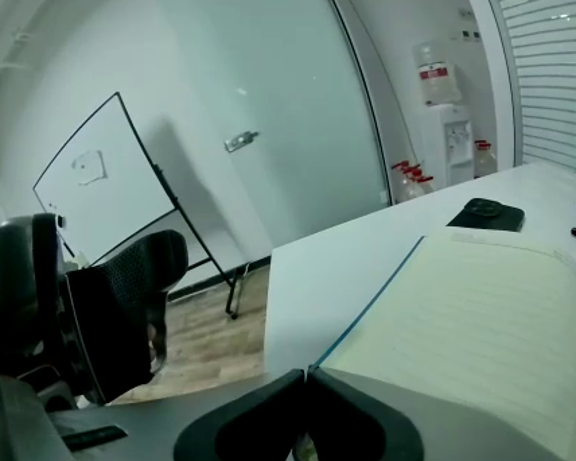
the spot at pixel (373, 193)-the office chair at (119, 303) closer to camera: The office chair at (119, 303).
the spot at pixel (415, 272) camera depth: 0.164 m.
sensor-to-spot at pixel (415, 237) distance: 0.209 m.
closer: the spot at pixel (186, 178) or the spot at pixel (311, 170): The spot at pixel (311, 170).
